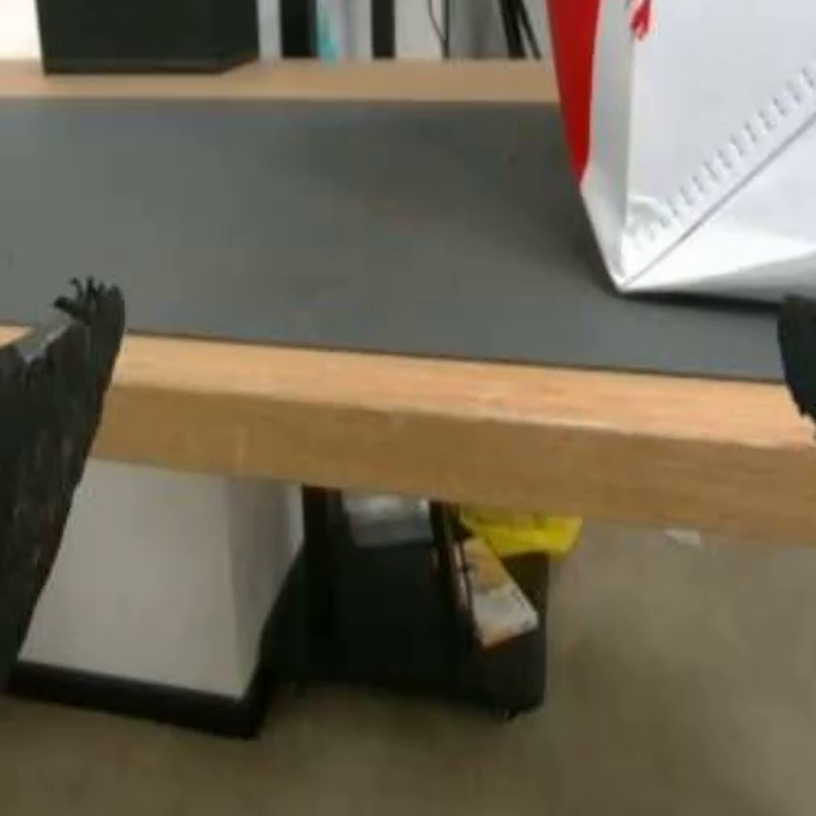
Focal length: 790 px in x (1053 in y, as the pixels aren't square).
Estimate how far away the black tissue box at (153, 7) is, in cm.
80.8
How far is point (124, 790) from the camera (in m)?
1.07
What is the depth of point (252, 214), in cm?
36.4
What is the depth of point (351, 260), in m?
0.31
